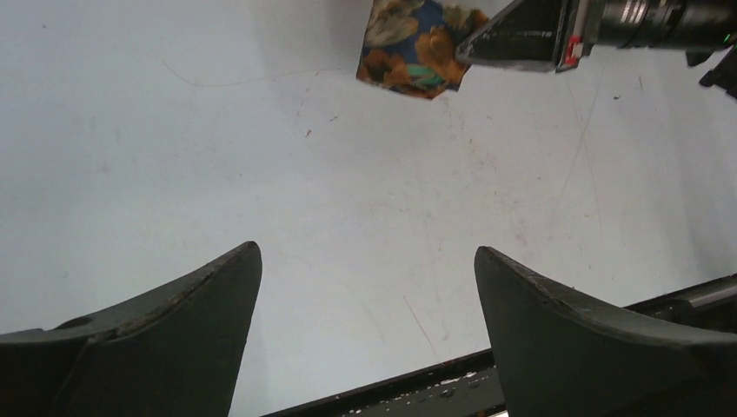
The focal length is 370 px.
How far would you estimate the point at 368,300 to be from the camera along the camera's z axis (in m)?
0.361

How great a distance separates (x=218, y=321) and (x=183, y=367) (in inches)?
0.81

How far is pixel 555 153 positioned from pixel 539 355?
1.297 ft

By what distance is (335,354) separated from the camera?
0.349m

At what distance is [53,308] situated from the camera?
0.970 feet

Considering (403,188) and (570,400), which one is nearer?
(570,400)

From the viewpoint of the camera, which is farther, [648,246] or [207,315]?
[648,246]

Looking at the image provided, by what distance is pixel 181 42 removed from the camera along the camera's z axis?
339 millimetres

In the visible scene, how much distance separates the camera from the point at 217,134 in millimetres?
340

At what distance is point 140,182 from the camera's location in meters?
0.320

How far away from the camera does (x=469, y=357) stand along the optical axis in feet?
1.257

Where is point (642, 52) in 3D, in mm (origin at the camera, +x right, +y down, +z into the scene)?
(355, -205, 483)

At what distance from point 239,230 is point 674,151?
21.36 inches

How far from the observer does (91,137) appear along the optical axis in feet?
1.029

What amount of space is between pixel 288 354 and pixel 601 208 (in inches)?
15.32

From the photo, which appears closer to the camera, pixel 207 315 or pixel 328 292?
pixel 207 315

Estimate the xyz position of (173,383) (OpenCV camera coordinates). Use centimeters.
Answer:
(-4.5, 4.0, 8.4)
